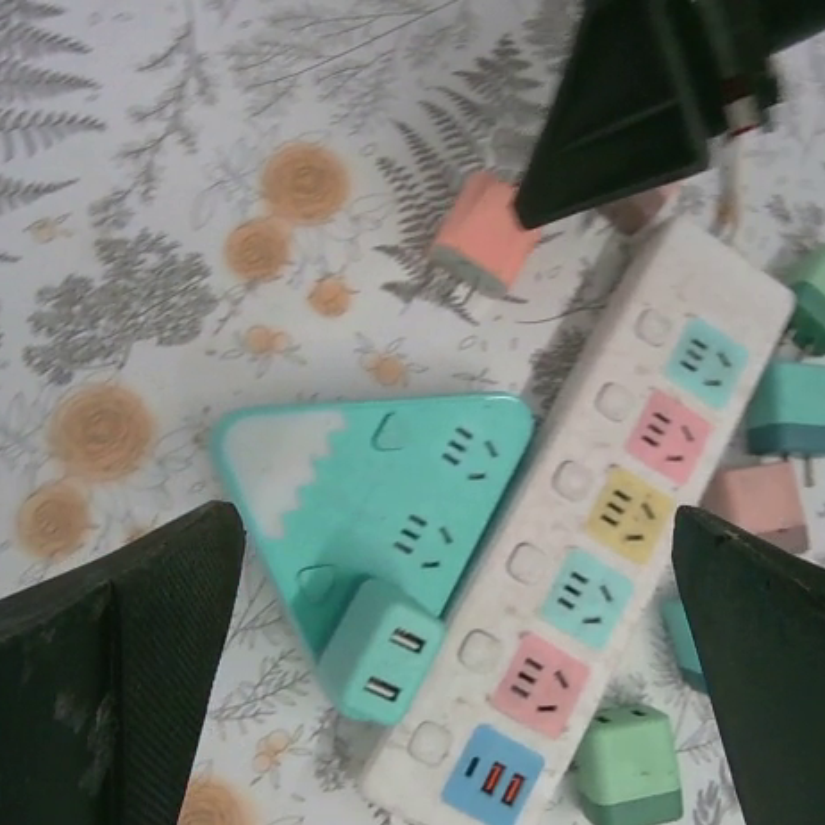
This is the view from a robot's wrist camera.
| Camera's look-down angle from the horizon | 78° |
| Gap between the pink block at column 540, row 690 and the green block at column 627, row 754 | 15 millimeters |
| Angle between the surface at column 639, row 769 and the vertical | 85° |
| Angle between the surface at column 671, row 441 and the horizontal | 0° |
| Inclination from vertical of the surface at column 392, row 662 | 79° |
